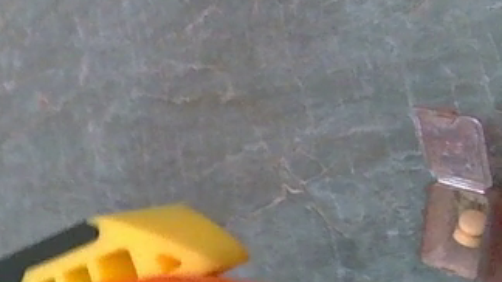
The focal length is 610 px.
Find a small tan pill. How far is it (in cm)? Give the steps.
Position in the image: (470, 230)
Opposite edges: (464, 246), (476, 209)
Size in the image = sqrt((476 - 464)**2 + (246 - 209)**2) = 39 px
Real size ~ 1.6 cm
Distance = focal length * real size / size in the image = 610 * 1.6 / 39 = 25.0 cm
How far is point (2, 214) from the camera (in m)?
0.61
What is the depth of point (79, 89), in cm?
48.5
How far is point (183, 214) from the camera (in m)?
0.17
